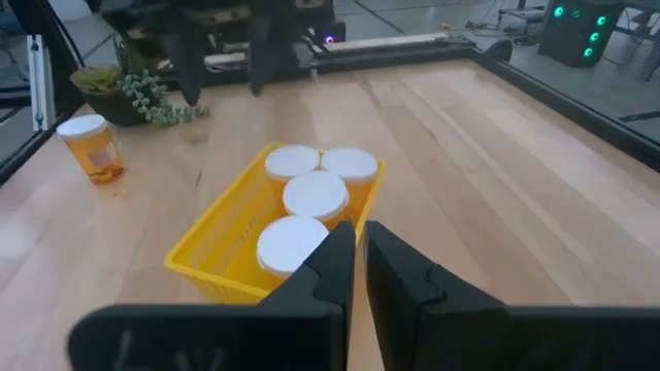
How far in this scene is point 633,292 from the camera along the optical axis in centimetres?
24.6

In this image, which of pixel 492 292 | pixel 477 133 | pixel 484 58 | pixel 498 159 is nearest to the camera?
pixel 492 292

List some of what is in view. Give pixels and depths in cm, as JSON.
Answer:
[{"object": "basket", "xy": [229, 239], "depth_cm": 26.4}]

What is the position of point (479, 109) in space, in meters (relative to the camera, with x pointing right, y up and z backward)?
(0.216, 0.113, -0.488)

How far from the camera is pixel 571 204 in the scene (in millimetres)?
325

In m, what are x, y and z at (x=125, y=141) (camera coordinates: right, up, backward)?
(-0.279, 0.061, -0.451)

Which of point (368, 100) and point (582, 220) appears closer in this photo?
point (582, 220)

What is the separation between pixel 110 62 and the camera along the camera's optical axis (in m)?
0.552

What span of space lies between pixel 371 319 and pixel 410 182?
0.164m

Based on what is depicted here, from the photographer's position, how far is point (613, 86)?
2.659m

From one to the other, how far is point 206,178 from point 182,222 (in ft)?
0.225

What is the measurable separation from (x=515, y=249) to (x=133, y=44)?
1.221ft

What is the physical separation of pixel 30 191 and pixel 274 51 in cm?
32.7

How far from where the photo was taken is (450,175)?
0.365 m

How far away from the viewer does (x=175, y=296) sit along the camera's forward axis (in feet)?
0.845

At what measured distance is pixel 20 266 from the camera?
28.5 cm

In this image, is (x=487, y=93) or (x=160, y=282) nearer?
(x=160, y=282)

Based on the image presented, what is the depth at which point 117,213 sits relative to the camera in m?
0.335
